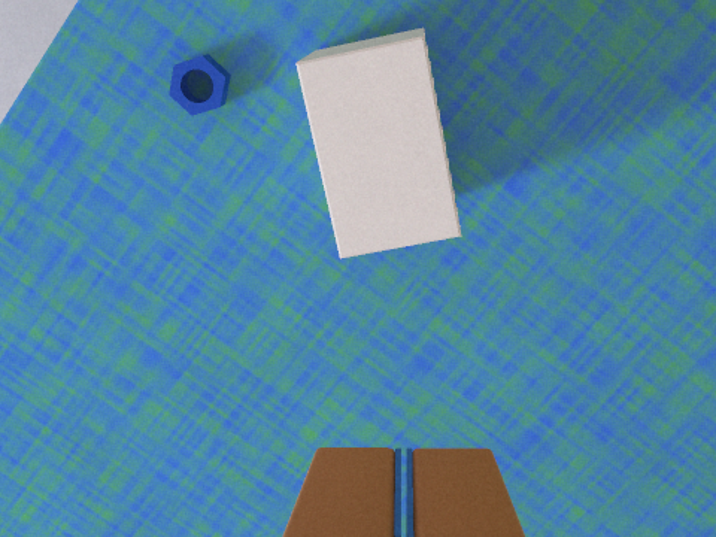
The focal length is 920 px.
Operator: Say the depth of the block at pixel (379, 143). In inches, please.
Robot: 15
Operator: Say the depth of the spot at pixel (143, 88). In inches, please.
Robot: 18
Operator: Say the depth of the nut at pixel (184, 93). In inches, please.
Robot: 18
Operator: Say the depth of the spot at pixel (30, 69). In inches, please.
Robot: 43
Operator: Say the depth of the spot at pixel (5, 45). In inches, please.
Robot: 43
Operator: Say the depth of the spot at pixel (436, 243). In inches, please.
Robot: 19
